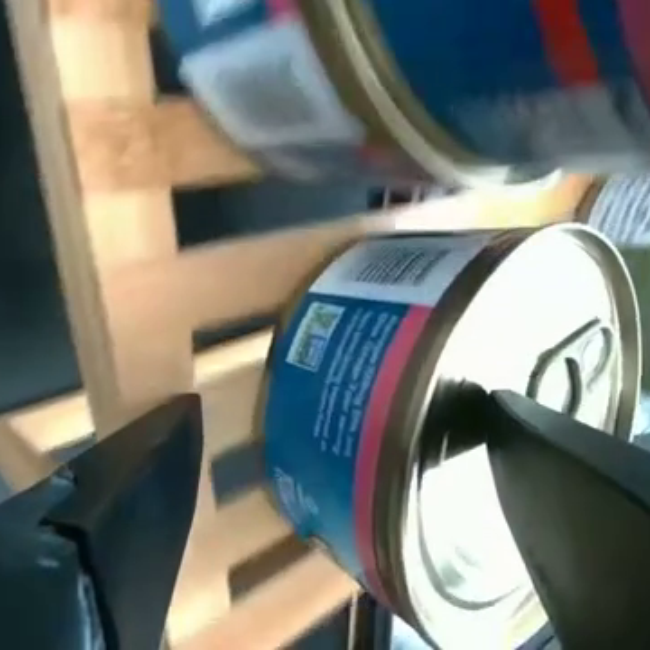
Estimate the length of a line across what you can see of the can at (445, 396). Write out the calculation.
Actual span ≈ 7.1 cm
Opposite edges: (365, 584), (518, 229)
Span in pixels = sqrt((518 - 365)^2 + (584 - 229)^2) = 387 px
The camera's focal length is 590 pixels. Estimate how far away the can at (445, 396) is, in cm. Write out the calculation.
Depth = focal length * actual span / span in pixels = 590 * 7.1 / 387 = 10.8 cm
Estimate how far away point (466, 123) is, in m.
0.076
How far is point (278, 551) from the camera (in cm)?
13.7
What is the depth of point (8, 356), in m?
0.251
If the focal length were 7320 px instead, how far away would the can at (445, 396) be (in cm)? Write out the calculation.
Depth = focal length * actual span / span in pixels = 7320 * 7.1 / 387 = 134.3 cm
